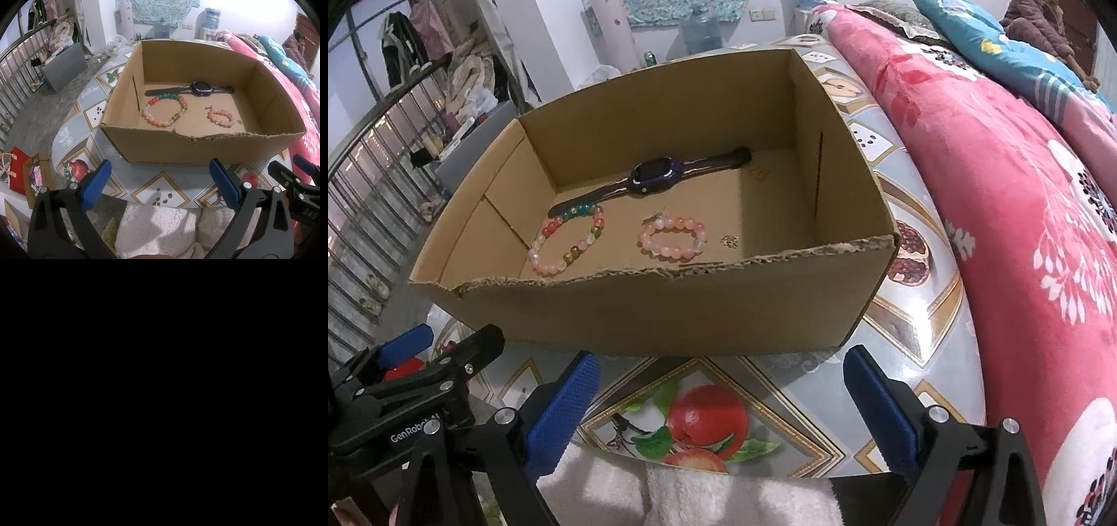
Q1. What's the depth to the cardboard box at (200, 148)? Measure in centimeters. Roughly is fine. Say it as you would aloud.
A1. Eleven centimetres.

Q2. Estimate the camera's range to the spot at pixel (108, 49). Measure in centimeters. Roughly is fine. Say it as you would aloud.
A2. One hundred thirty-five centimetres.

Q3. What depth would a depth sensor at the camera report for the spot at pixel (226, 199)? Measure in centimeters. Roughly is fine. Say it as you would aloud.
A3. Seven centimetres.

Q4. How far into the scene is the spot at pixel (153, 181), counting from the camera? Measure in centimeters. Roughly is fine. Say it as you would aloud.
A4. Eighteen centimetres.

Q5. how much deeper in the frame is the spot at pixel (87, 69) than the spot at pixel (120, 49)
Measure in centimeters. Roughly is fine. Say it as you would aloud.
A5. Eighty-one centimetres.

